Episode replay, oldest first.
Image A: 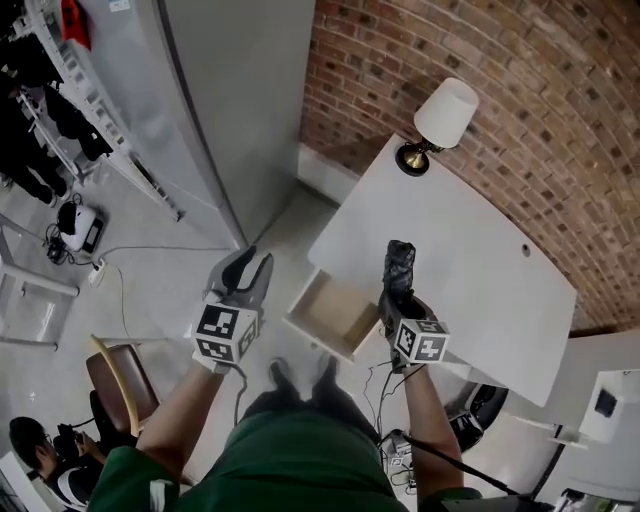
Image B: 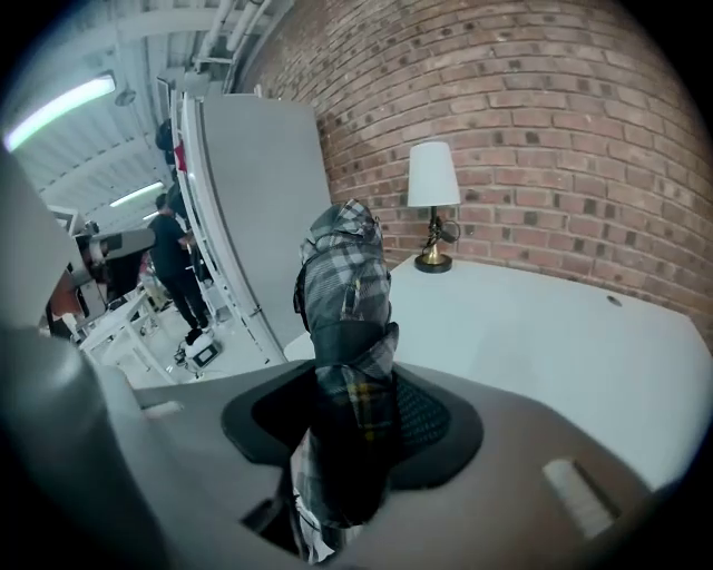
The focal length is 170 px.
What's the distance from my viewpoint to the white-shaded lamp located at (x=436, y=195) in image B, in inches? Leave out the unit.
15.5
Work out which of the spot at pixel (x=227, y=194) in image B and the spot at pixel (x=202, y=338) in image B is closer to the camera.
spot at pixel (x=227, y=194) in image B
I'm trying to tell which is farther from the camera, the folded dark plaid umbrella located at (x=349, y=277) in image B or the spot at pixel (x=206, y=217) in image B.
spot at pixel (x=206, y=217) in image B
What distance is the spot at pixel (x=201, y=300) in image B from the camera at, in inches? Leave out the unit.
71.0
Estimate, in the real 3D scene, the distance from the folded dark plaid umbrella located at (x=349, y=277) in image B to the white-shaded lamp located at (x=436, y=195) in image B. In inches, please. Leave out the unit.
17.2
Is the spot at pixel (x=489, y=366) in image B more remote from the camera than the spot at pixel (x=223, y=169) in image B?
no
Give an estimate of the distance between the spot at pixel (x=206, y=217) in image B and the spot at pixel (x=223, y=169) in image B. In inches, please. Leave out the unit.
6.7
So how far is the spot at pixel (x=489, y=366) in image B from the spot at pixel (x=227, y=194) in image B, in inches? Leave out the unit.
31.8
